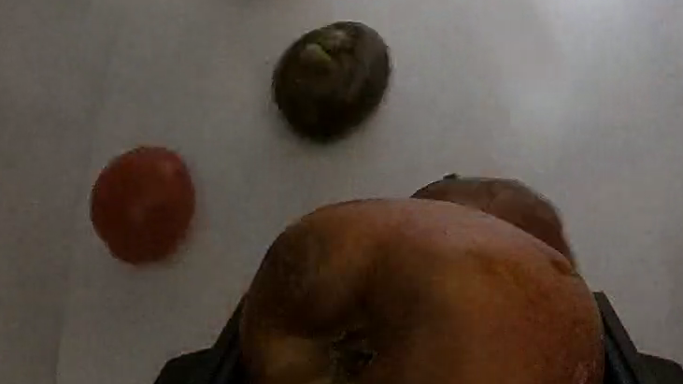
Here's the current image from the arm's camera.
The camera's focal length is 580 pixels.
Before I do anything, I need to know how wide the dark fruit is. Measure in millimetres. My estimate is 43 mm.
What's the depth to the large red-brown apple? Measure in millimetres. About 73 mm.
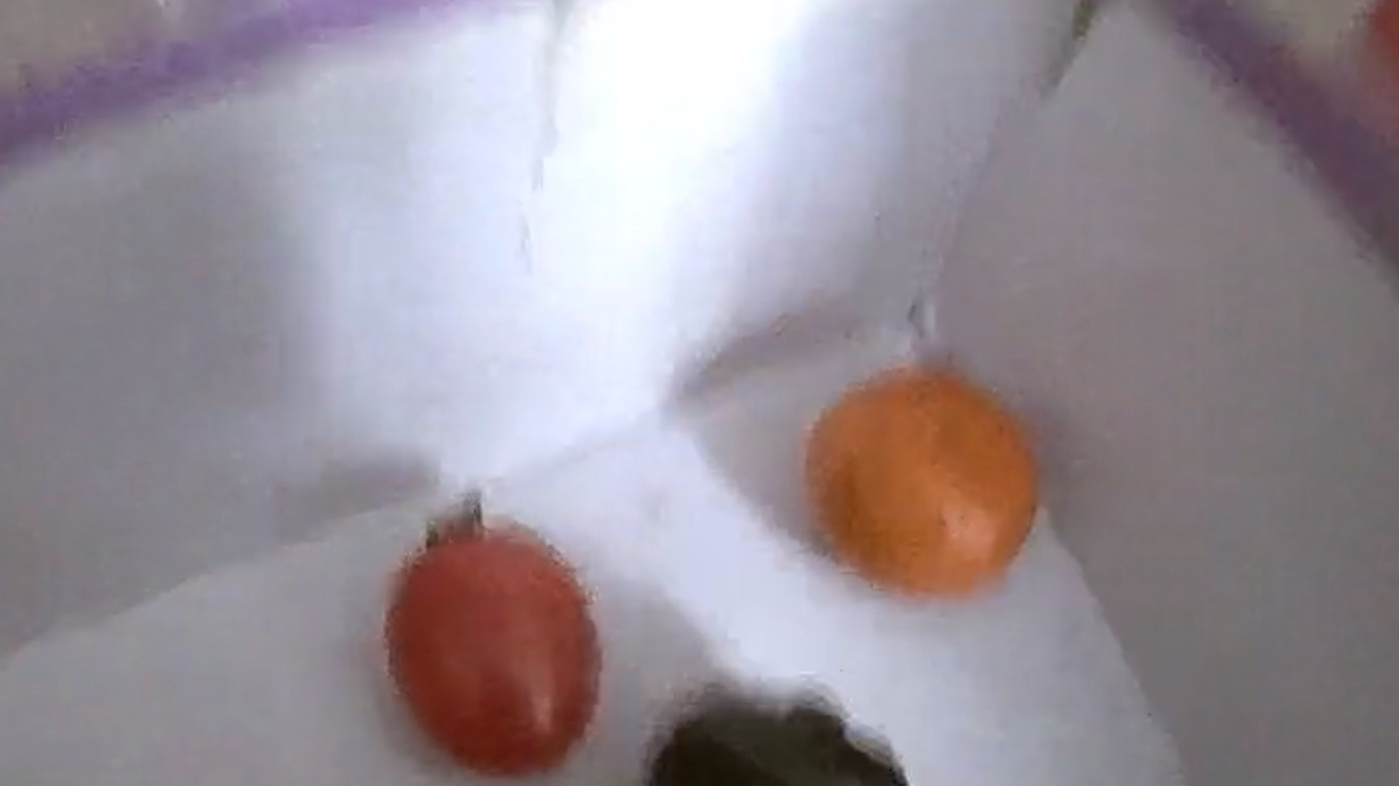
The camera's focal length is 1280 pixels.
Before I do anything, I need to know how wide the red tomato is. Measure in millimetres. My estimate is 33 mm.
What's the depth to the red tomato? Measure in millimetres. About 193 mm.
